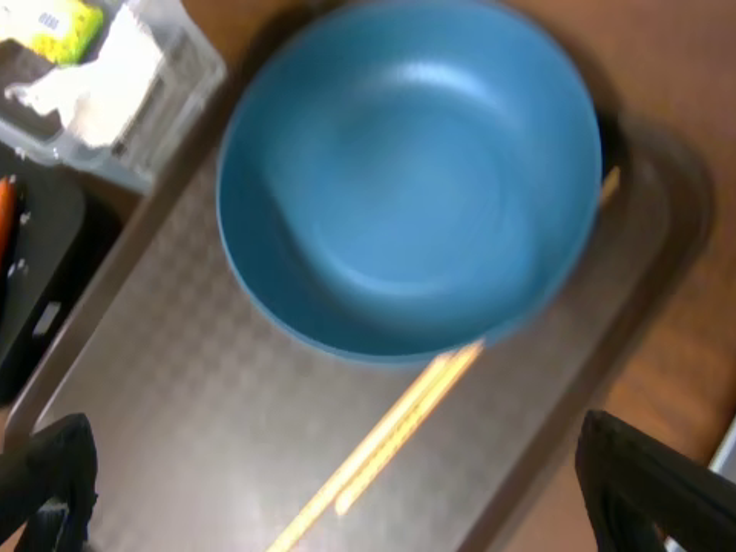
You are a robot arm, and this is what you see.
distance camera the spot at x=146, y=523 -> 31.0 cm
distance camera the spot at x=568, y=477 -> 24.9 cm
distance camera the spot at x=649, y=453 -> 7.7 cm
